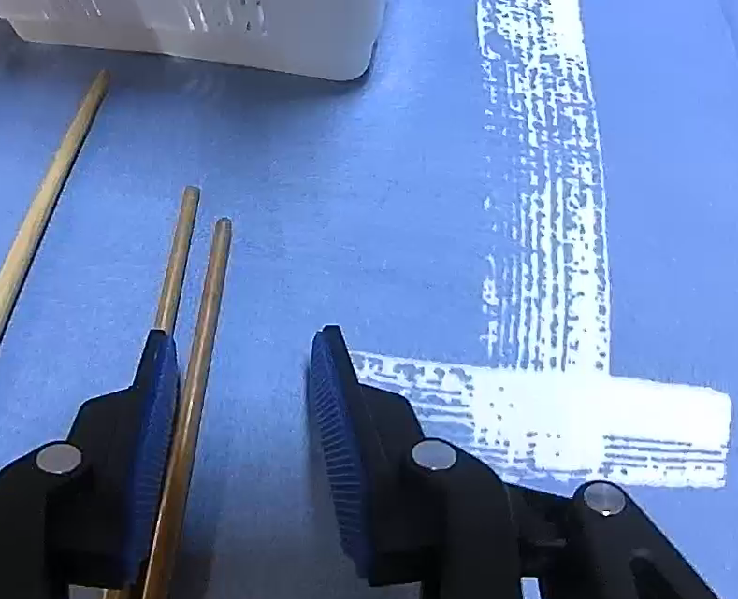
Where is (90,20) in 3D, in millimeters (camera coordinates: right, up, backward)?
(-85, 87, -149)

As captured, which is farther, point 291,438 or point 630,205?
point 630,205

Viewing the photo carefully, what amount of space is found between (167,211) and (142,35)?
5.9 centimetres

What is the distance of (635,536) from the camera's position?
0.071 meters

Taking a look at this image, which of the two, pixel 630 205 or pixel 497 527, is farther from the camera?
pixel 630 205

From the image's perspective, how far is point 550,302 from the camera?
0.151 meters

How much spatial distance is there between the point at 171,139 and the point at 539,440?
0.134m

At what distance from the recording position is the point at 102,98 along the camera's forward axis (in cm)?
16.2

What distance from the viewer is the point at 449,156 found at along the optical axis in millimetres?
162

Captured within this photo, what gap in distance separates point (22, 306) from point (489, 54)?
16.4 cm

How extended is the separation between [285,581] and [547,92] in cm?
15.8

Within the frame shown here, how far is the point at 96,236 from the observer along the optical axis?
14.9 centimetres

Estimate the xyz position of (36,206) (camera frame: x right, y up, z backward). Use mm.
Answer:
(-97, 26, -148)

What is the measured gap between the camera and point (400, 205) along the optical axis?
0.157 m

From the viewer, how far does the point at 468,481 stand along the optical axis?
8.0 centimetres

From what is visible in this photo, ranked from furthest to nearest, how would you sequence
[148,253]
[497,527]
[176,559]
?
[148,253], [176,559], [497,527]

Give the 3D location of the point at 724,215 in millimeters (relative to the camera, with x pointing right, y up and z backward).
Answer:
(118, 21, -161)

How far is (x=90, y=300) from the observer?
0.144m

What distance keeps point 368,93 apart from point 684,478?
147 mm

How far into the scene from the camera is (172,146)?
6.23 inches

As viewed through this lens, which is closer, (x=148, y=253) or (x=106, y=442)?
(x=106, y=442)

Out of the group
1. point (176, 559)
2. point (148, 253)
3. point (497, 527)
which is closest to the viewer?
point (497, 527)

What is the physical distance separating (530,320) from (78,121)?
0.482ft
